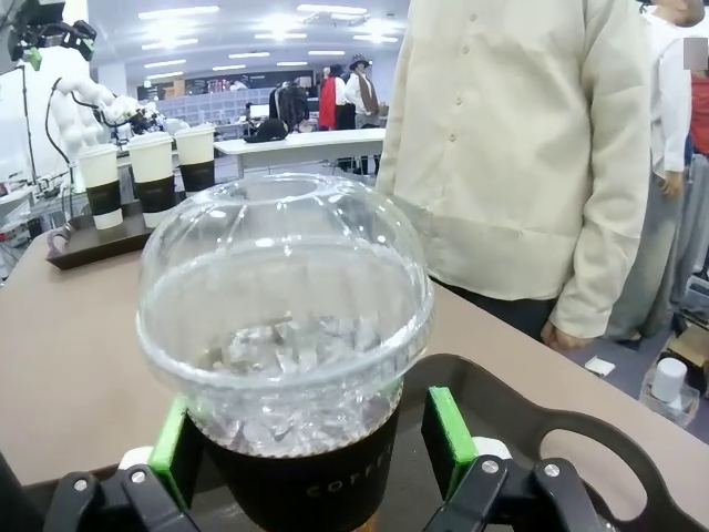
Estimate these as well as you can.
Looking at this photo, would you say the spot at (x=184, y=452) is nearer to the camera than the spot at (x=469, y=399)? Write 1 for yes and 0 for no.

1

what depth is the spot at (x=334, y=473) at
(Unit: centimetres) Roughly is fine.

approx. 9 cm

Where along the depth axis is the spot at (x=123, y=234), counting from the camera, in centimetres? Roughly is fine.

approx. 67 cm

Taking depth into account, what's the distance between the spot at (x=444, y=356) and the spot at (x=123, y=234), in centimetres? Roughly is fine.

approx. 65 cm

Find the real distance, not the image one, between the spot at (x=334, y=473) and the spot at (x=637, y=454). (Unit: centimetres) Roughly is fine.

approx. 20 cm

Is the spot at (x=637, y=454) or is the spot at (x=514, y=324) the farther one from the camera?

the spot at (x=514, y=324)

